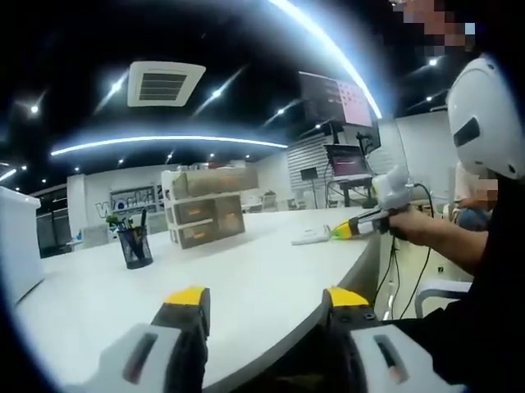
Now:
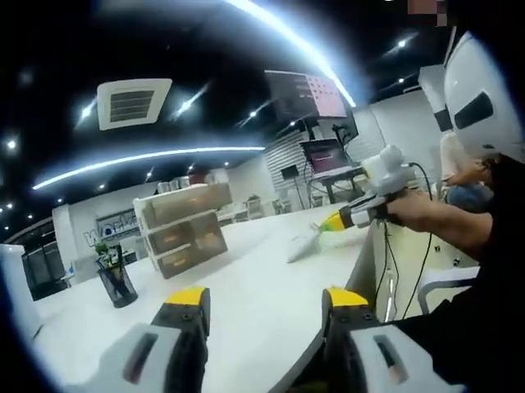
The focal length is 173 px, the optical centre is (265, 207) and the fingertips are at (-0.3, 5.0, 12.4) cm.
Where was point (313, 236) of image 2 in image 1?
[324, 236]
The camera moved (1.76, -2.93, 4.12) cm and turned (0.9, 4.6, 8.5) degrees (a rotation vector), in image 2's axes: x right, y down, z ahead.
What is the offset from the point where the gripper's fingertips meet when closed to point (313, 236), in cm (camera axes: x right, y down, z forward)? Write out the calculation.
Same point in image 1: (324, 236)
Lens distortion: small
With the camera's turn undone = (324, 236) rotated by (-0.9, -4.6, -8.5) degrees = (313, 230)
Disparity in y = 230 − 236 = -6 px, too small to triangulate
Depth ≈ 31.7 cm
Right of the camera ≈ 9.1 cm
Down from the camera ≈ 5.5 cm
Offset = (right, down, depth) − fingertips = (9.1, 5.5, 31.7) − (-0.3, 5.0, 12.4) = (9.4, 0.5, 19.3) cm
Is that point where the fingertips would close? no
